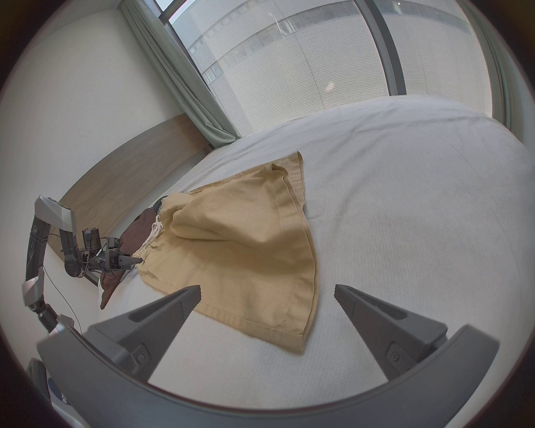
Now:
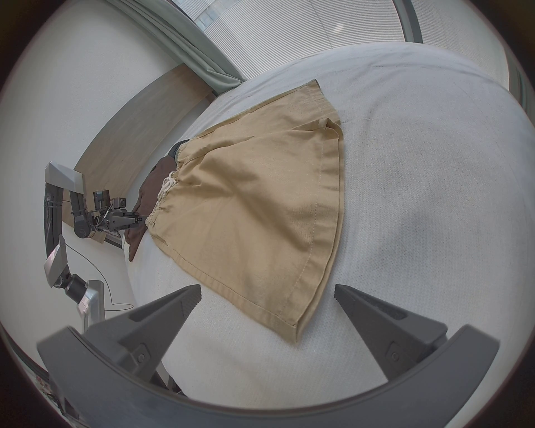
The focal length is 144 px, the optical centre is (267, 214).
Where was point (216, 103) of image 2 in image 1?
[209, 158]
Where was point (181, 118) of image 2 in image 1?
[176, 166]
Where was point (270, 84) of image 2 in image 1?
[257, 148]
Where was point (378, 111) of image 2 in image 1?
[356, 202]
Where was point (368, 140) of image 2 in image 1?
[338, 250]
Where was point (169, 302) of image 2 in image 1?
on the gripper
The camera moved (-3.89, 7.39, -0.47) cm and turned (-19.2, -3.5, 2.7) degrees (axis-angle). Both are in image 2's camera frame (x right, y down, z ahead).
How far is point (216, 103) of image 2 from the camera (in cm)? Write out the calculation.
Same point in image 1: (209, 158)
Lens distortion: too large to triangulate
Depth by eye ≈ 86.0 cm
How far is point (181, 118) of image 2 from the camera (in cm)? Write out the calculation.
Same point in image 1: (176, 166)
Lens distortion: too large to triangulate
Depth by eye ≈ 88.8 cm
